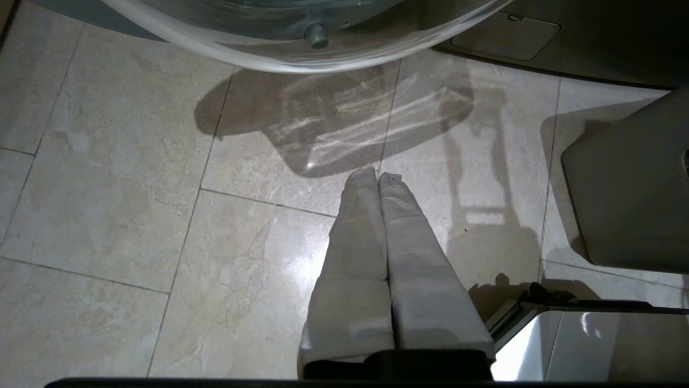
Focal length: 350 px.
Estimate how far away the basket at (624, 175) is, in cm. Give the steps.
Physical span ≈ 24.8 cm
Endpoints: (624, 117), (624, 268)
Apparent span = 268 - 117 = 151 px
Distance = focal length · physical span / apparent span = 350 · 24.8 / 151 = 57.5 cm
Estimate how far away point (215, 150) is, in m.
0.688
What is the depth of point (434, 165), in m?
0.686
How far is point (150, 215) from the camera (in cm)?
66.6
